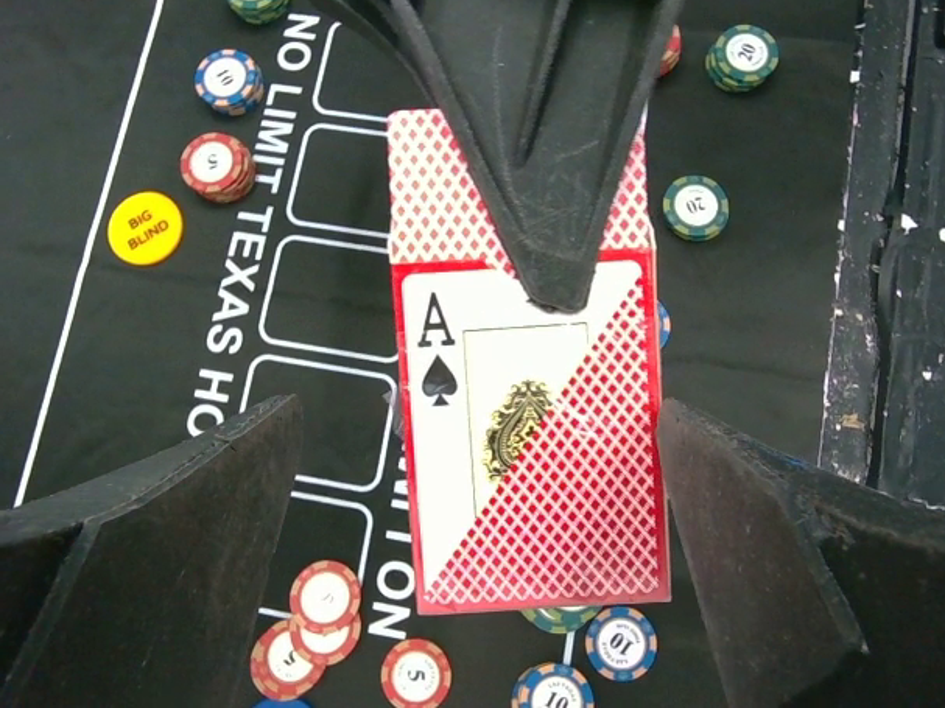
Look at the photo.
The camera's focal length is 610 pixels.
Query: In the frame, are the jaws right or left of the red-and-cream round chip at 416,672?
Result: right
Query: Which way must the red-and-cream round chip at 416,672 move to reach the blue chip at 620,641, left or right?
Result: right
